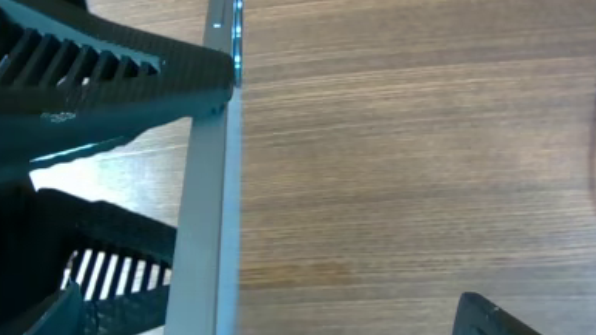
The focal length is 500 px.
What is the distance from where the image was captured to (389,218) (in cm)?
37.2

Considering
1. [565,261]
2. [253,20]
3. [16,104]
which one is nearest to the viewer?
[16,104]

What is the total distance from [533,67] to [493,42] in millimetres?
35

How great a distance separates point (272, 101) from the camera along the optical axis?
39.3 centimetres

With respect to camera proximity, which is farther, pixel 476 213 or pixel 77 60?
pixel 476 213

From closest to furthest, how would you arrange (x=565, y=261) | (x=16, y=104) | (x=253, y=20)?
(x=16, y=104)
(x=565, y=261)
(x=253, y=20)

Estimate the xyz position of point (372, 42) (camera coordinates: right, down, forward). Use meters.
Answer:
(0.059, -0.100, 0.398)

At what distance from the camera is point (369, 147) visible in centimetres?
38.2

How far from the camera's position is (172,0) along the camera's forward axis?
416 millimetres

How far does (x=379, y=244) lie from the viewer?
1.209ft

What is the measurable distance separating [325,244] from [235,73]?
0.881 feet

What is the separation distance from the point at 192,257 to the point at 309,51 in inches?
13.11

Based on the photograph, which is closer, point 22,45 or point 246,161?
point 22,45

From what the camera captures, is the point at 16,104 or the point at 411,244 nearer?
the point at 16,104

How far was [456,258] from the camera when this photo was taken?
0.364 metres

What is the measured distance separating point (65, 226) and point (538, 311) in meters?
0.314

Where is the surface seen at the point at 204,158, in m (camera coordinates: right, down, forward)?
(-0.019, -0.002, 0.099)

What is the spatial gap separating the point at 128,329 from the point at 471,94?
0.317 meters

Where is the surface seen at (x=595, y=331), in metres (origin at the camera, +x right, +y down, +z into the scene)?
(0.197, 0.108, 0.351)

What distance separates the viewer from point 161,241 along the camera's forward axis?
6.47 inches

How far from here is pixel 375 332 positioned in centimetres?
35.7

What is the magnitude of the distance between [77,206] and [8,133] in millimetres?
91

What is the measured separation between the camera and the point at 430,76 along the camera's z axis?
391 millimetres
